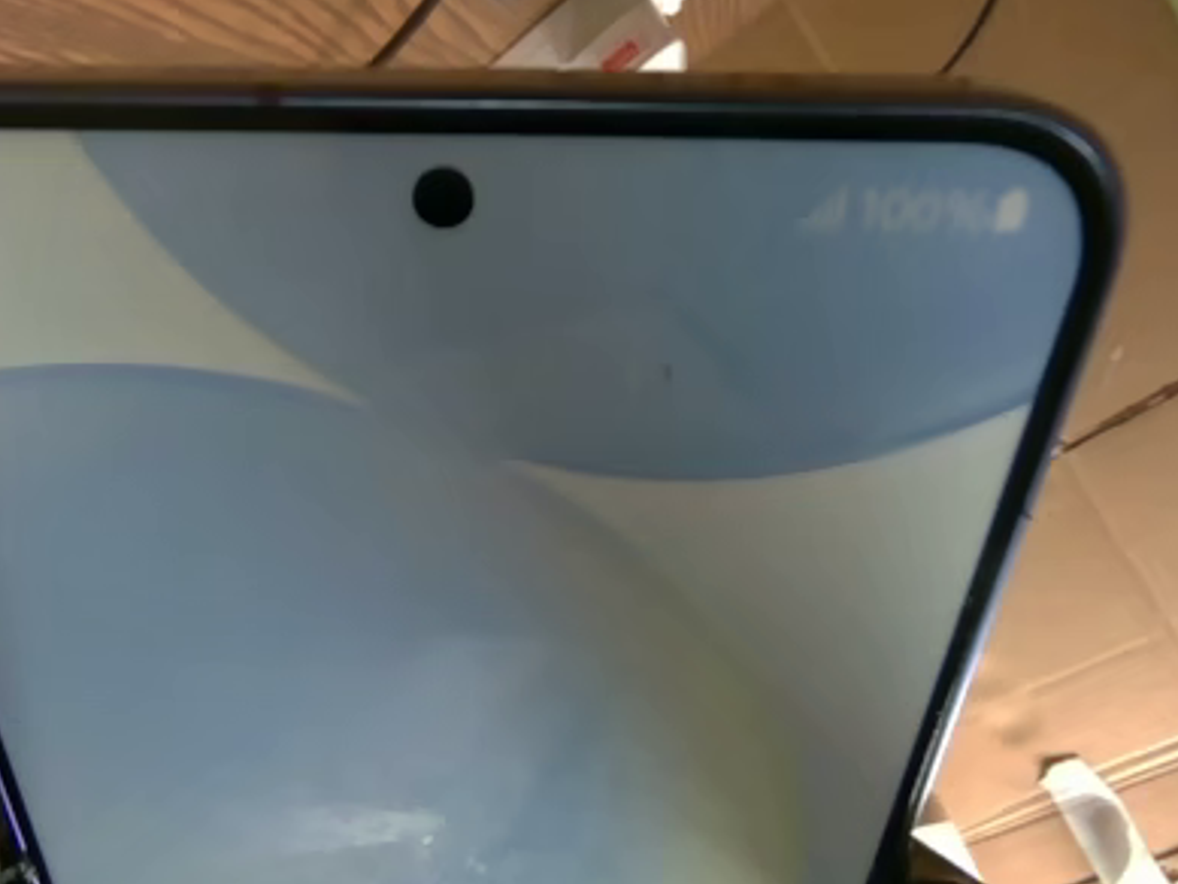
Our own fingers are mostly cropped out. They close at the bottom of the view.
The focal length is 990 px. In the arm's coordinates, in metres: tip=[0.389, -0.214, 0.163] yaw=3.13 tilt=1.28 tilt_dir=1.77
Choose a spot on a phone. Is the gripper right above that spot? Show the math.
Phone: at (464, 413)
Where the gripper would land: (460, 870)
Gap right in the picture ≈ 0.027 m
Gap up in the picture ≈ 0.028 m
Picture right, in the arm's axes = (cos(yaw), sin(yaw)) = (cos(3.13), sin(3.13)) = (-1.000, 0.012)
Picture up, in the arm's axes = (-sin(yaw), cos(yaw)) = (-0.012, -1.000)
Move = gap right × picture right + gap up × picture up = 0.027 × (-1.000, 0.012) + 0.028 × (-0.012, -1.000) = (-0.027, -0.028) m
Goal = tip + move = (0.389, -0.214) + (-0.027, -0.028) = (0.362, -0.242) m
Distance to move = √((-0.027)² + (-0.028)²) = 0.039 m
Lined up (within 0.02 m)? 0.039 ≥ 0.02, so no
